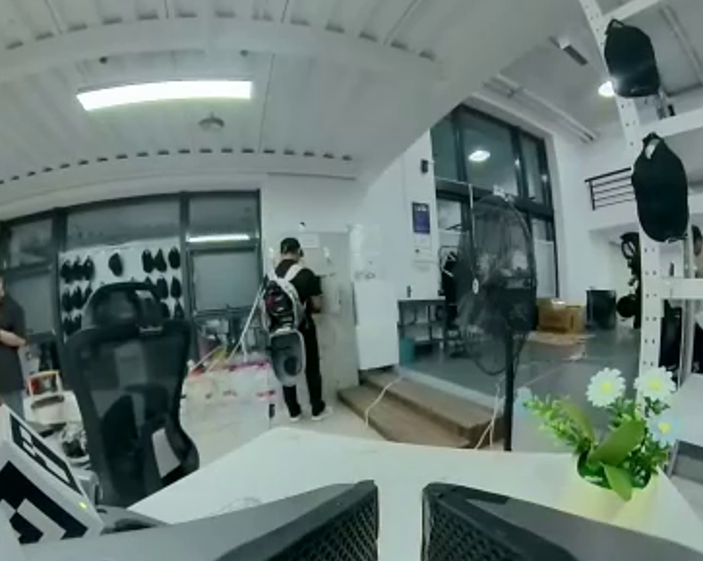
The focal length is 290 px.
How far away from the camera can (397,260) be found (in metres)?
3.963

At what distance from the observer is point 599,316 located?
4746 millimetres

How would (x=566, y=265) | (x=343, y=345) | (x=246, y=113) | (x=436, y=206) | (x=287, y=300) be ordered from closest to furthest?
(x=287, y=300), (x=246, y=113), (x=343, y=345), (x=436, y=206), (x=566, y=265)

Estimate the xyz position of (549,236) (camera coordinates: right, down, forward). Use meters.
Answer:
(4.239, -1.115, 5.537)

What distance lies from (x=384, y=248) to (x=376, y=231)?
0.262 m

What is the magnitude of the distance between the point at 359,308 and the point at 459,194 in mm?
2914

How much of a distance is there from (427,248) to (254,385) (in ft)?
9.536

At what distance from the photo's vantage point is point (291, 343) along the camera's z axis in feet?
7.440

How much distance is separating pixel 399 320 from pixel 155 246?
123.17 inches

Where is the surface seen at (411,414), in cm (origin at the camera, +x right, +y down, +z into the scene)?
(46.5, 107.5, 212.3)

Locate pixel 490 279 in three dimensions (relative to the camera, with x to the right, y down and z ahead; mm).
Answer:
(604, -19, 1184)

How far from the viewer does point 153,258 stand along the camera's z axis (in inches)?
129.47

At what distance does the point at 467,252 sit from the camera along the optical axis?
1326mm

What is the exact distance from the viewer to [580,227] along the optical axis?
5.532 meters

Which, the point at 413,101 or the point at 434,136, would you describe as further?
the point at 434,136

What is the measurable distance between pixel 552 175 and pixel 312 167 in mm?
5386

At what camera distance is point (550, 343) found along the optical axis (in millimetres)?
3673

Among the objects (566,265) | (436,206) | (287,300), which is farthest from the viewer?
(566,265)

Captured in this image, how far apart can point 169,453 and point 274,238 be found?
2.746 m

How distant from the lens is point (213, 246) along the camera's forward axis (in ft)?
11.489

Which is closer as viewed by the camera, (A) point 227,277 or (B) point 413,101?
(B) point 413,101

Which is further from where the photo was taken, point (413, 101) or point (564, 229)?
point (564, 229)

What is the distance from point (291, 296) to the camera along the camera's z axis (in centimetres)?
233.7
